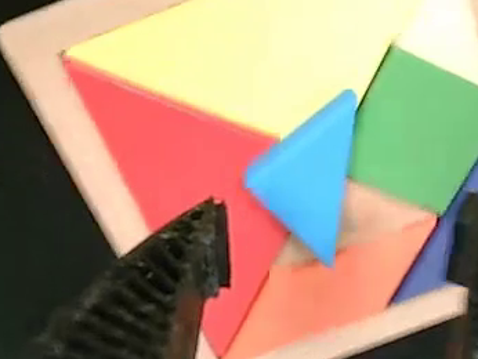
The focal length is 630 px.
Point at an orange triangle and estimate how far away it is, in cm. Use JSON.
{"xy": [326, 294], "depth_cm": 18.2}
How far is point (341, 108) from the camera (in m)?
0.154
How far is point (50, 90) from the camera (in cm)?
15.2
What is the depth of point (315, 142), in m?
0.154
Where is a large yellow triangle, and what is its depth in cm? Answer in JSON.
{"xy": [264, 40], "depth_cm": 15.4}
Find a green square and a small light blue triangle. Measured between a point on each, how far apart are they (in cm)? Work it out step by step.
Green square: pixel (428, 130), depth ≈ 16.7 cm
Small light blue triangle: pixel (307, 178), depth ≈ 15.7 cm
Offset in the image plane ≈ 3.5 cm
Depth offset = 16.7 − 15.7 = 1.0 cm
Straight-line distance = √(offset in the image plane² + depth offset²) = √(3.5² + 1.0²) = 3.6 cm
